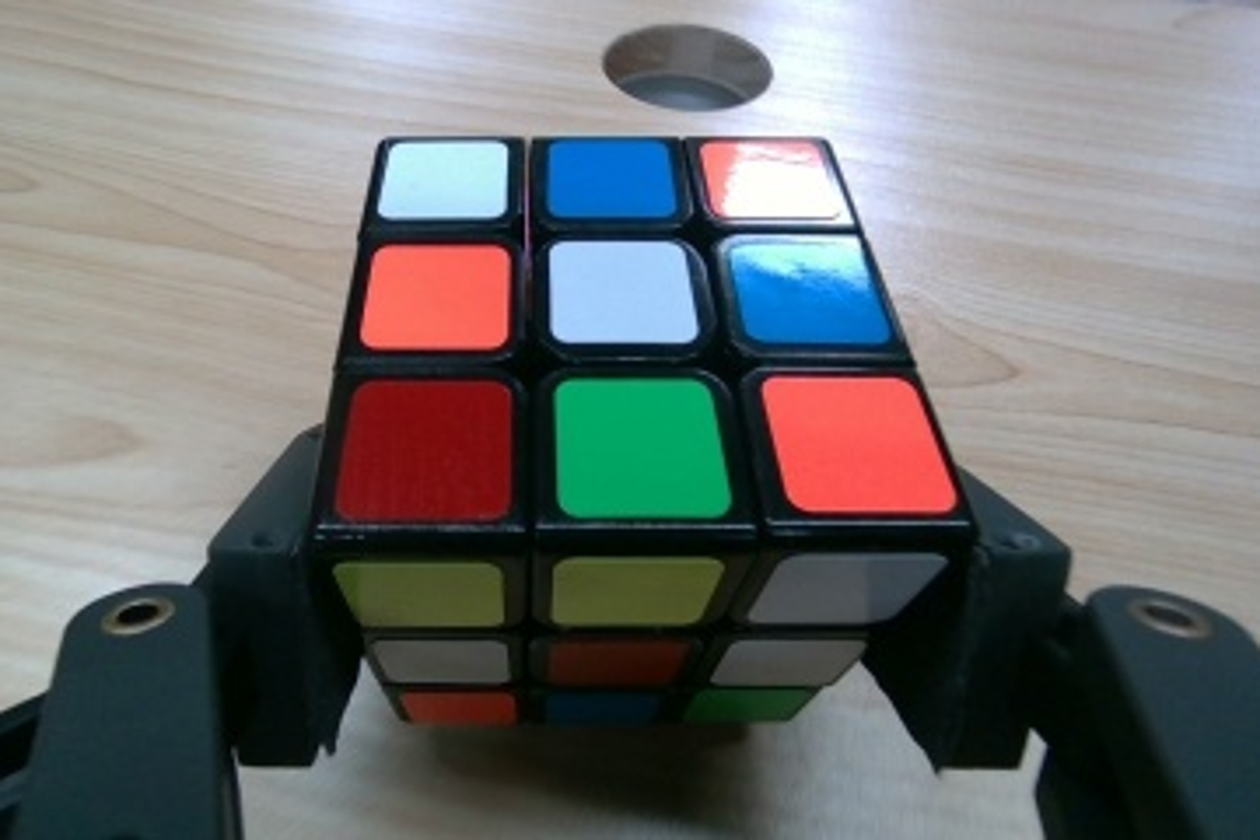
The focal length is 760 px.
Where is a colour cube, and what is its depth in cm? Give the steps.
Position in the image: (638, 491)
Endpoints: (327, 430), (936, 430)
Apparent size = 936 - 327 = 609 px
Physical size ≈ 5.3 cm
Distance = focal length * physical size / apparent size = 760 * 5.3 / 609 = 6.6 cm
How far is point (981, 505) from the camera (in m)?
0.071
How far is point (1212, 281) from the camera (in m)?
0.171
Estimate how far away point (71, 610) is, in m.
0.123
